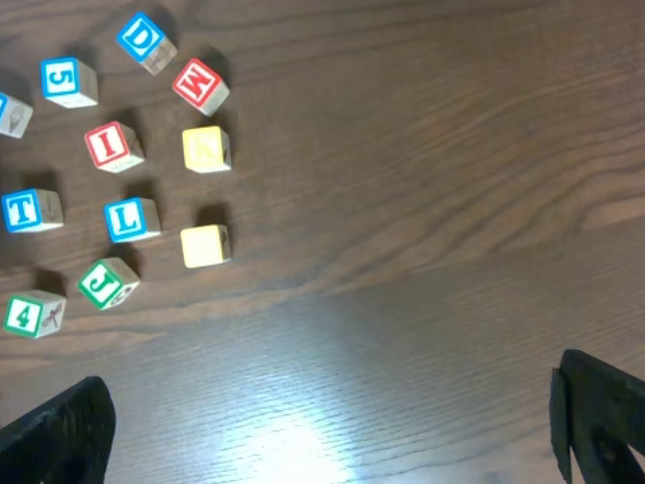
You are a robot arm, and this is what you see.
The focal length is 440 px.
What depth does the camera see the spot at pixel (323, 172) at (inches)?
It's roughly 14.7 inches from the lens.
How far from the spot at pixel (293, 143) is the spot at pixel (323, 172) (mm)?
I'd say 36 millimeters.
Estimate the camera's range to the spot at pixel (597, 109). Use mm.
Roughly 365 millimeters.
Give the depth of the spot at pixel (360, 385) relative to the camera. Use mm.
375 millimeters from the camera.
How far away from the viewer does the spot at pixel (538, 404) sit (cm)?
37.1 centimeters from the camera.
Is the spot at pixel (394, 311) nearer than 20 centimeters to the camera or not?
No.
